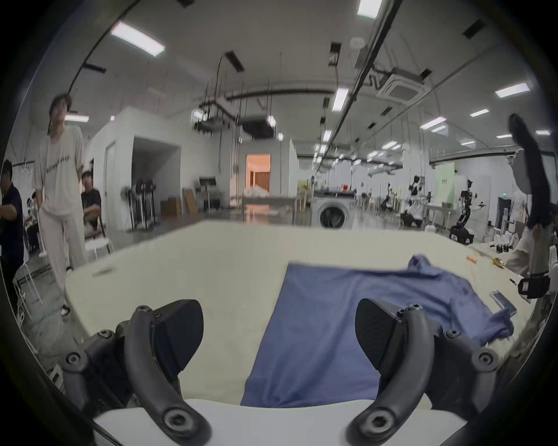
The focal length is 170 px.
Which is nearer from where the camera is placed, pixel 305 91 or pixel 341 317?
pixel 341 317

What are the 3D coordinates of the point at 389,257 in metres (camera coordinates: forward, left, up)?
(0.626, -0.495, -0.157)

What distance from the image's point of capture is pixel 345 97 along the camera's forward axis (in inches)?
130.44

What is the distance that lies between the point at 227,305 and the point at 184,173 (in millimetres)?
5985

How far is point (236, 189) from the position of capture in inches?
289.56

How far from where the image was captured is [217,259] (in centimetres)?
60.1

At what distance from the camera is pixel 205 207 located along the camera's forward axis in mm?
5951

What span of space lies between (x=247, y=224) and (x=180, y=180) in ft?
16.521

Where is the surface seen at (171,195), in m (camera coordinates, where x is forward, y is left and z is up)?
(4.987, 3.837, 0.976)

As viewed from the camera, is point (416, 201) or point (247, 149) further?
point (247, 149)

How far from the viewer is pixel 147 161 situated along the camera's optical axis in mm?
4903

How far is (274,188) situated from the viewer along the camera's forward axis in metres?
7.239

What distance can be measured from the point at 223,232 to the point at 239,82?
714.2cm

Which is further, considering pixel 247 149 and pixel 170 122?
pixel 247 149

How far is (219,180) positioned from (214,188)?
0.693 metres

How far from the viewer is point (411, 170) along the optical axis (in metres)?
5.346

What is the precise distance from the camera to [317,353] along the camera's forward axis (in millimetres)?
226

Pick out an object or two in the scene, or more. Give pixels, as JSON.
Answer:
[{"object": "person", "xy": [60, 192]}]
